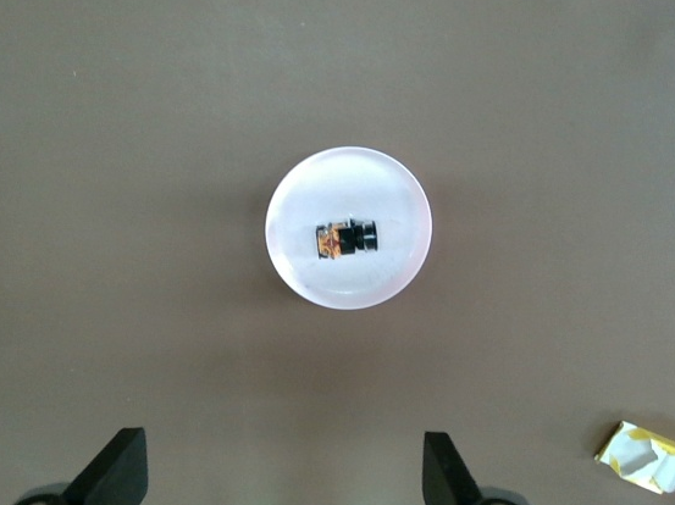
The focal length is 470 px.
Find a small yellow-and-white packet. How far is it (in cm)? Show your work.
Position in the image: (653, 456)
Edges: (640, 486), (659, 436)
Apparent size = sqrt((659 - 640)^2 + (486 - 436)^2) = 53 px
True size: about 7.4 cm
Depth = focal length * true size / apparent size = 470 * 7.4 / 53 = 65.6 cm
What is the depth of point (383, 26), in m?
0.477
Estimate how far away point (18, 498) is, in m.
0.653
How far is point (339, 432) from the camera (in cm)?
63.0
